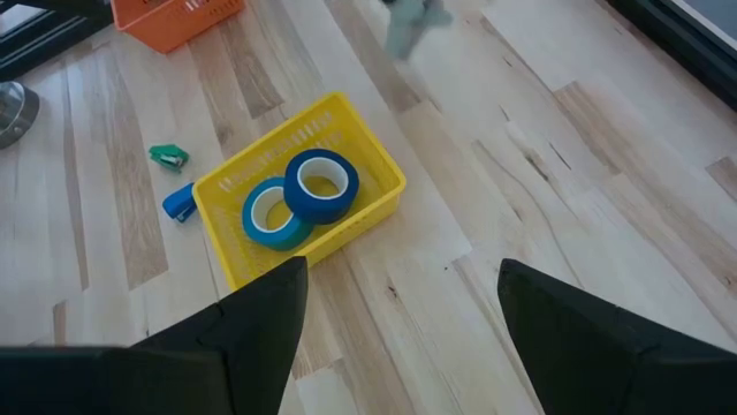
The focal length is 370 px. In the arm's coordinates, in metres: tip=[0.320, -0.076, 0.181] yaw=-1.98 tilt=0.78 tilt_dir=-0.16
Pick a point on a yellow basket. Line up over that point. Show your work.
Yellow basket: at (328, 127)
Where the gripper would land: (443, 329)
Error right in the picture ~ -0.087 m
Error up in the picture ~ 0.173 m
Picture right, in the arm's axes = (cos(yaw), sin(yaw)) = (cos(-1.98), sin(-1.98)) = (-0.398, -0.917)
Picture up, in the arm's axes = (-sin(yaw), cos(yaw)) = (0.917, -0.398)
Move = error right * picture right + error up * picture up = -0.087 * (-0.398, -0.917) + 0.173 * (0.917, -0.398) = (0.193, 0.011) m
Goal = tip + move = (0.320, -0.076) + (0.193, 0.011) = (0.513, -0.065) m
Distance to move = sqrt(0.193**2 + 0.011**2) = 0.193 m
Lined up before moving (within 0.02 m)? 0.193 >= 0.02, so no
